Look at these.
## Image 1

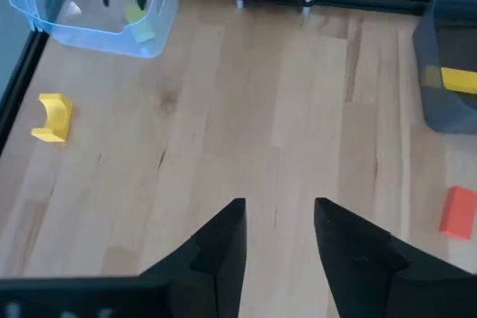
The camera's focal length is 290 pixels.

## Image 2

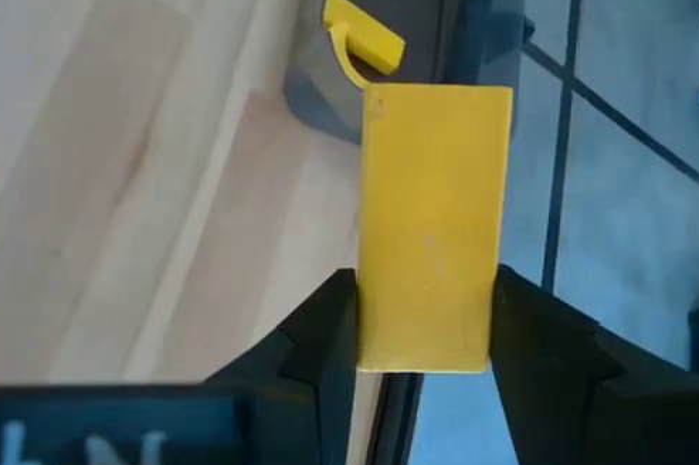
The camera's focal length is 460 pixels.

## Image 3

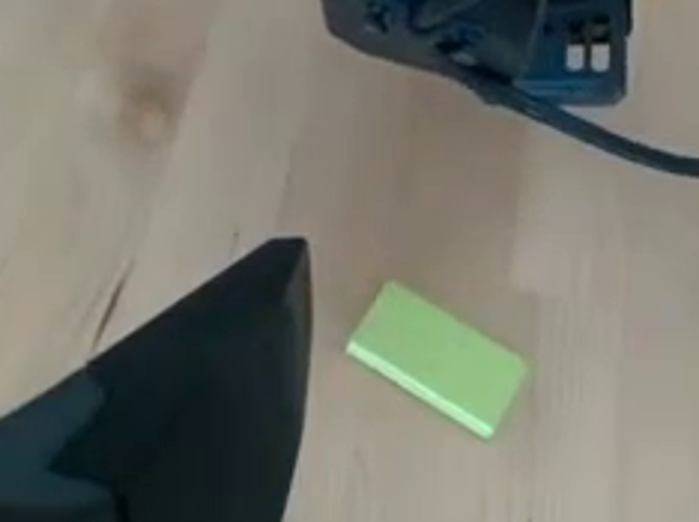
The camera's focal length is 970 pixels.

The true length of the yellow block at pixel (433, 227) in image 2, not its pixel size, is 6.0 cm.
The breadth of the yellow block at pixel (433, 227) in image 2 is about 2.9 cm.
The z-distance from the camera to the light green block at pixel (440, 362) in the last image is 35.1 cm.
